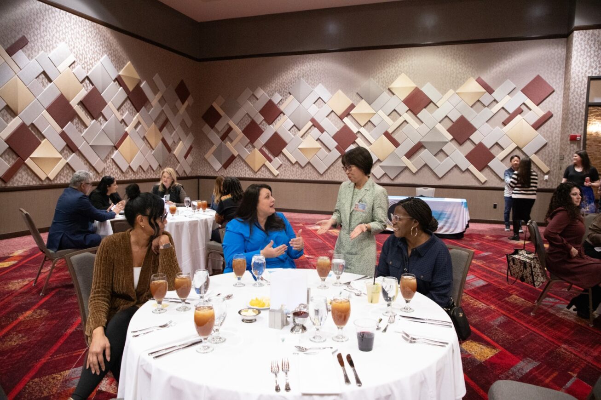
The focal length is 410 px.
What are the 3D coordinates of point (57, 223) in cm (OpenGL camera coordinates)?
(-230, -22, -384)

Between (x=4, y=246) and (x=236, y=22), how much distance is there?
21.1 feet

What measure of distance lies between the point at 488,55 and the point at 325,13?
337cm

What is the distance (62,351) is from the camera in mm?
2623

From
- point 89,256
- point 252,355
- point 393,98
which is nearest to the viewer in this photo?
point 252,355

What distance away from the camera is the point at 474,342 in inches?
113

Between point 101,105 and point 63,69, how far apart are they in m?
0.82

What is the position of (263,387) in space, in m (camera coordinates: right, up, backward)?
(-0.10, -0.50, -1.08)

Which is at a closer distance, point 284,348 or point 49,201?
point 284,348

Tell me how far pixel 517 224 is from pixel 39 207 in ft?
24.4

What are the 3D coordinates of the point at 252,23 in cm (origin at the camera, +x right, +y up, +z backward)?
(-107, 392, -902)

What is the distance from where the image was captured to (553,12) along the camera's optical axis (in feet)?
24.0

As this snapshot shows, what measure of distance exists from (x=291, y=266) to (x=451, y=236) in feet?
15.4

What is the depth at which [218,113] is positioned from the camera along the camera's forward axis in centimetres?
941

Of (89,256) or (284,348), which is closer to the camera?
(284,348)

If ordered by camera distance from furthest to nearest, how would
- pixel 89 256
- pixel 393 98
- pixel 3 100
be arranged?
pixel 393 98, pixel 3 100, pixel 89 256

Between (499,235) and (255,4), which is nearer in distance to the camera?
(499,235)

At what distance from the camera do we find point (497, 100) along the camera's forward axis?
305 inches

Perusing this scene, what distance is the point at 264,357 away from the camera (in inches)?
48.8

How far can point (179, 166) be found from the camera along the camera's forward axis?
29.8 ft

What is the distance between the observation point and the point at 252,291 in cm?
185

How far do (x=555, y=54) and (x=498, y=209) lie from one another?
2.99 m

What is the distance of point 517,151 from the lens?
7.71 m
